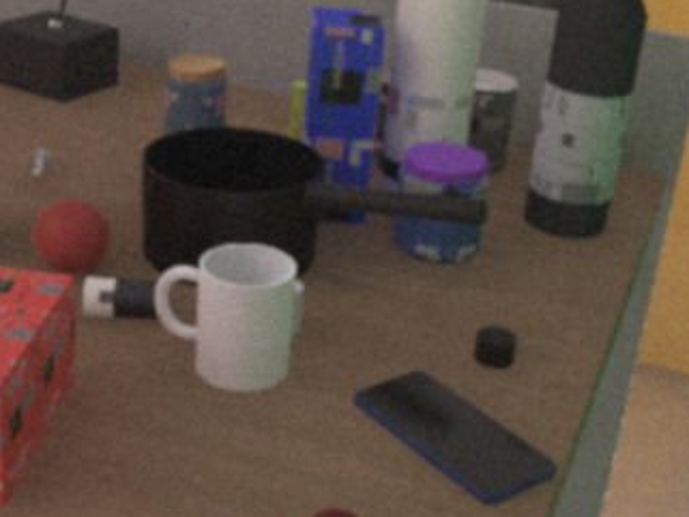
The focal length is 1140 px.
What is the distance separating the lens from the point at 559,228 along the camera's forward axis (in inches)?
46.86

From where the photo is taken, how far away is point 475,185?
1.084 meters

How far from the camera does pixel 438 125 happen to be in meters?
1.148

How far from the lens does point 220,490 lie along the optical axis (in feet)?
2.526

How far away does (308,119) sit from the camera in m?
1.122

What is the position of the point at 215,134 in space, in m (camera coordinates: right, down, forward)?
(-0.128, -0.124, 1.127)

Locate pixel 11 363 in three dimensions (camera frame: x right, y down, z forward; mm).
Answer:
(-209, 66, 718)

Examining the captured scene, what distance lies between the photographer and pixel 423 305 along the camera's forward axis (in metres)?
1.031

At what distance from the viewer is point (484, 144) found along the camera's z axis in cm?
130.9

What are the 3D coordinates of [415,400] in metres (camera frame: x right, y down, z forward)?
(0.054, 0.108, 0.875)

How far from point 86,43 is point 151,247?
0.490 m

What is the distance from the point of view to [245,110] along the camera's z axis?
4.807 feet

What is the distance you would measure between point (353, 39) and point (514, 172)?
0.343 meters

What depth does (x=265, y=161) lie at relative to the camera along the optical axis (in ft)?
3.736
